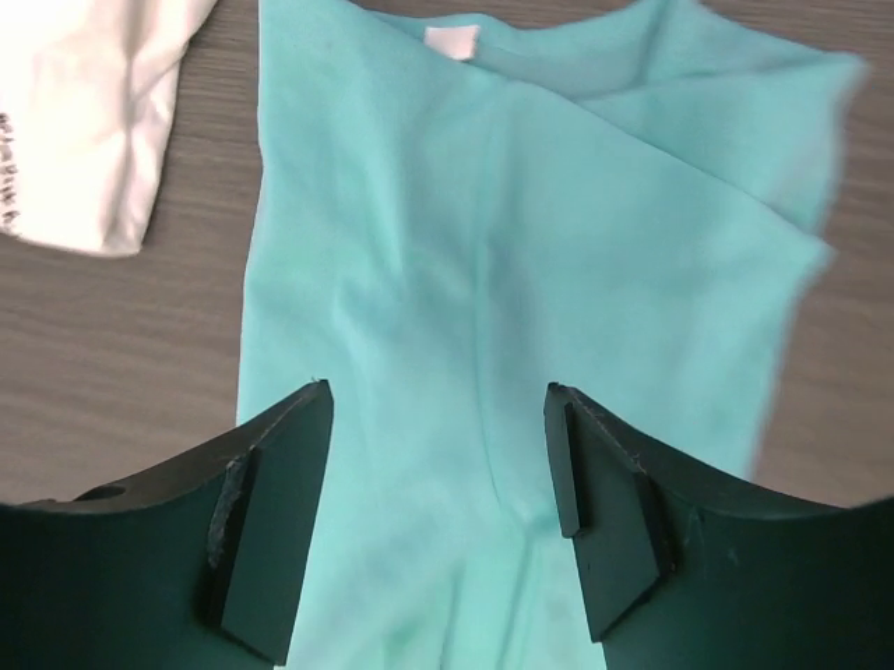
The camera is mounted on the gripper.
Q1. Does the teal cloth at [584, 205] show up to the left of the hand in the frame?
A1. no

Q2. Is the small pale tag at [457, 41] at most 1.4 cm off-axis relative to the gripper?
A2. no

